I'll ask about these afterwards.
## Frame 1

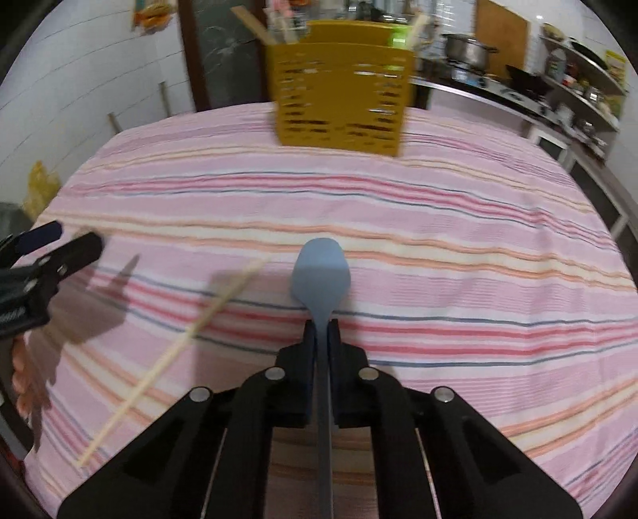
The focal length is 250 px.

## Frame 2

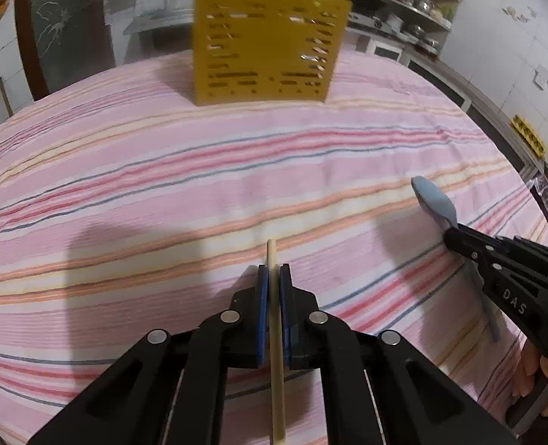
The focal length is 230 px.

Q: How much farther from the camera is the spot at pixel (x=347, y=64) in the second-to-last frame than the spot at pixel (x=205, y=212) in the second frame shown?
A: 4.9 centimeters
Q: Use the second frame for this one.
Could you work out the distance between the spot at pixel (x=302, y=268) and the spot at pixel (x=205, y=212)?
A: 6.8 centimeters
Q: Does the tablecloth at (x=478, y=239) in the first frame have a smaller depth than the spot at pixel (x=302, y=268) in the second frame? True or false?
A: False
